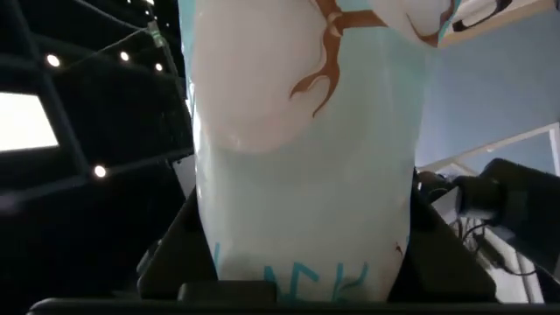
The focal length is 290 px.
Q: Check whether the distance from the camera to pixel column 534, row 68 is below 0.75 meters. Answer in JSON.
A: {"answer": false}
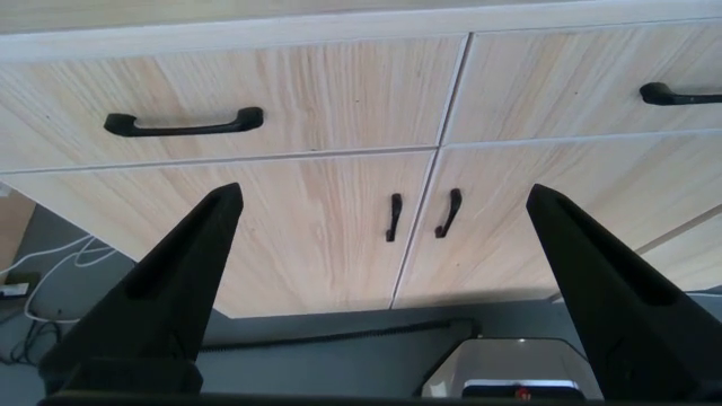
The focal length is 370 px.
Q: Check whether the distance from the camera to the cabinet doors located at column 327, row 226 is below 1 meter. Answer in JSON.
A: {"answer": true}
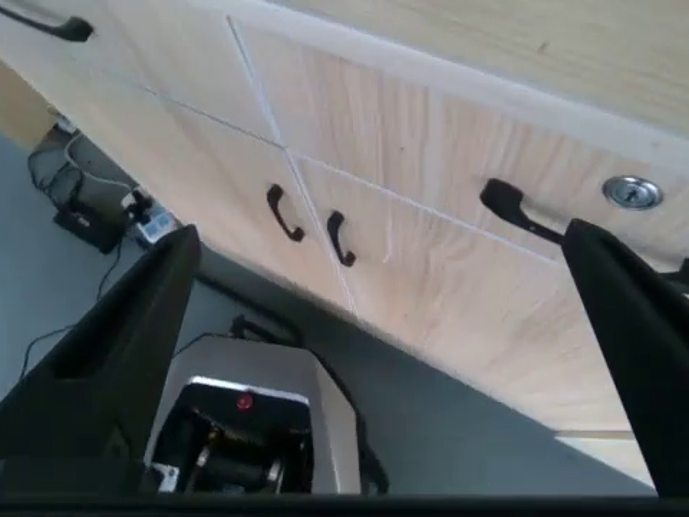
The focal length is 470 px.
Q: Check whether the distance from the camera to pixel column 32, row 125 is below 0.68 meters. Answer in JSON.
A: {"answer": false}
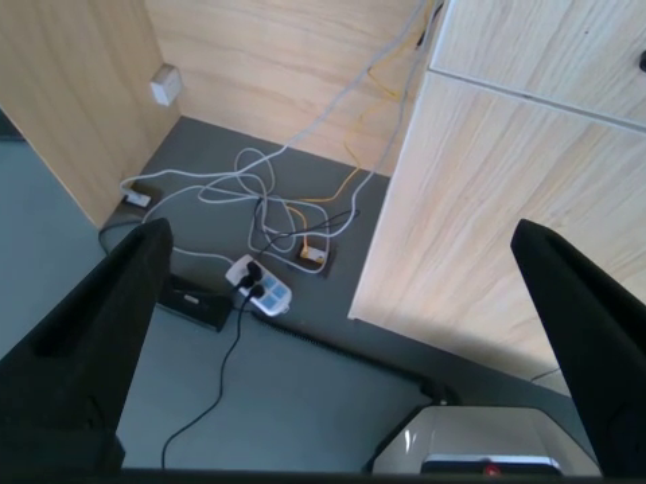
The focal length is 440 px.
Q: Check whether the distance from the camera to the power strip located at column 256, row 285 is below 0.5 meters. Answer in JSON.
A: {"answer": false}
